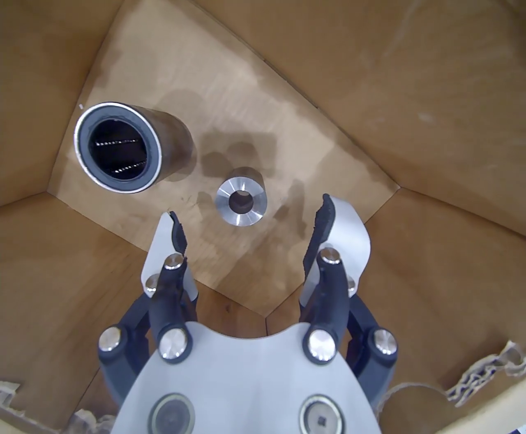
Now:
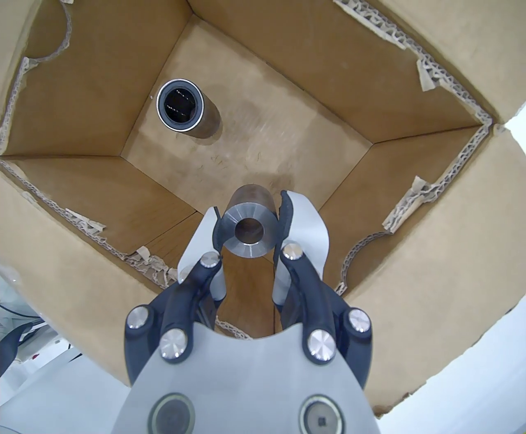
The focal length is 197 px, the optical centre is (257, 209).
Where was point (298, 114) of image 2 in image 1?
[308, 144]
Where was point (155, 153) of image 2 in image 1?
[97, 190]
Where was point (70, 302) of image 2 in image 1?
out of view
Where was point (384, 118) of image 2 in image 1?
[447, 186]
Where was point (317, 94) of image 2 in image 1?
[340, 120]
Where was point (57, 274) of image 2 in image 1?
out of view
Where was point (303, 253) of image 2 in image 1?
moved
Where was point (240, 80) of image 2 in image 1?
[222, 86]
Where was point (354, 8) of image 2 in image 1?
out of view
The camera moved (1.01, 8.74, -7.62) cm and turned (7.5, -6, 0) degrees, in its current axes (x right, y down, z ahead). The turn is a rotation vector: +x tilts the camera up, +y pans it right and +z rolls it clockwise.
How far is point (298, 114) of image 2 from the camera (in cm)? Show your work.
In image 1: (308, 144)
Lens distortion: small
Corrected for the turn = (308, 144) rotated by (-7.5, 6, 0) degrees = (329, 170)
Parallax in y = 170 − 114 = 56 px
Pixels from centre = 170 − 209 = -39 px
Depth = (focal length × move down − pixels from centre × move ahead) / parallax = (197 × 8.74 − (-39) × (-7.62)) / 56 = (1721.78 − 297.18) / 56 = 1424.6 / 56 = 25.4 cm
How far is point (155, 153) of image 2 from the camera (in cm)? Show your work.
In image 1: (97, 190)
Lens distortion: small
Corrected for the turn = (97, 190) rotated by (-7.5, 6, 0) degrees = (129, 216)
Parallax in y = 216 − 153 = 63 px
Pixels from centre = 216 − 209 = 7 px
Depth = (focal length × move down − pixels from centre × move ahead) / parallax = (197 × 8.74 − 7 × (-7.62)) / 63 = (1721.78 − (-53.34)) / 63 = 1775.12 / 63 = 28.2 cm
